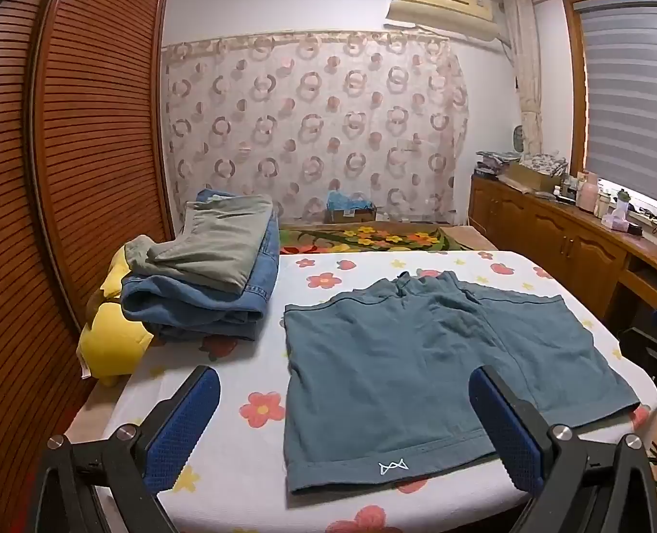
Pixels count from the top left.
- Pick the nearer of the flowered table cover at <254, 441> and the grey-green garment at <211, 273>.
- Going with the flowered table cover.
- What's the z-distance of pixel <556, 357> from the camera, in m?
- 0.256 m.
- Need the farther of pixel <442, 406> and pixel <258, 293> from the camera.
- Pixel <258, 293> lies farther out.
